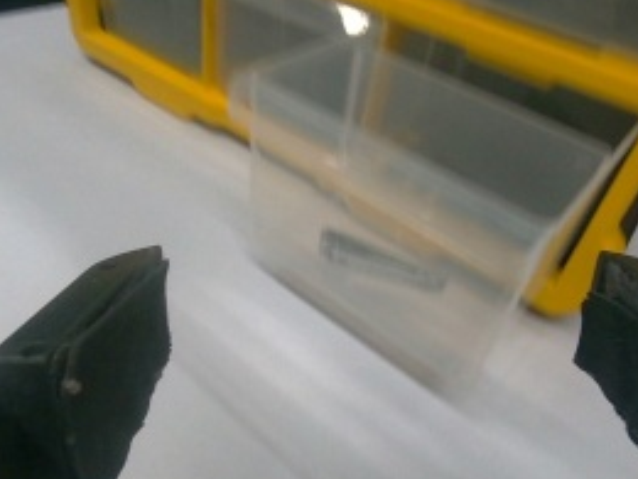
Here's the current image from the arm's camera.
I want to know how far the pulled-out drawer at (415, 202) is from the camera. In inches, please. 6.1in
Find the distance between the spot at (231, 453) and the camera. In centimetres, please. 18.8cm
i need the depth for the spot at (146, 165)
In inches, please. 12.4in
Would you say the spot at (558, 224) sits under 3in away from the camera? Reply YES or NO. NO
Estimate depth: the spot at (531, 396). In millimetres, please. 224mm
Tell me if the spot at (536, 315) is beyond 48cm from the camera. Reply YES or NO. NO
